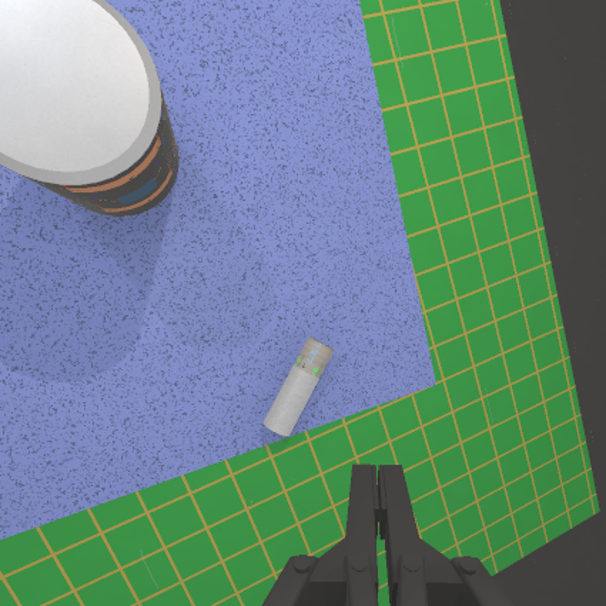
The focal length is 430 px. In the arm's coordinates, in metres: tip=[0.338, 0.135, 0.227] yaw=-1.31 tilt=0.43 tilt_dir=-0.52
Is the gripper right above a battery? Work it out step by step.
Battery: at (298, 387)
Where the gripper would land: (296, 379)
Gap right in the picture ~ 0.002 m
Gap up in the picture ~ -0.005 m
Picture right, in the arm's axes = (cos(yaw), sin(yaw)) = (cos(-1.31), sin(-1.31)) = (0.258, -0.966)
Picture up, in the arm's axes = (-sin(yaw), cos(yaw)) = (0.966, 0.258)
Move = gap right * picture right + gap up * picture up = 0.002 * (0.258, -0.966) + (-0.005) * (0.966, 0.258) = (-0.004, -0.003) m
Target = tip + move = (0.338, 0.135) + (-0.004, -0.003) = (0.334, 0.132) m
Distance to move = sqrt((-0.004)**2 + (-0.003)**2) = 0.005 m
Lined up (within 0.02 m)? 0.005 < 0.02, so yes
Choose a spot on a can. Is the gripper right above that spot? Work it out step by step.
Can: at (59, 96)
Where the gripper would land: (296, 379)
Gap right in the picture ~ -0.106 m
Gap up in the picture ~ 0.137 m
Picture right, in the arm's axes = (cos(yaw), sin(yaw)) = (cos(-1.31), sin(-1.31)) = (0.258, -0.966)
Picture up, in the arm's axes = (-sin(yaw), cos(yaw)) = (0.966, 0.258)
Move = gap right * picture right + gap up * picture up = -0.106 * (0.258, -0.966) + 0.137 * (0.966, 0.258) = (0.105, 0.138) m
Target = tip + move = (0.338, 0.135) + (0.105, 0.138) = (0.443, 0.273) m
Distance to move = sqrt(0.105**2 + 0.138**2) = 0.173 m
Lined up (within 0.02 m)? 0.173 >= 0.02, so no
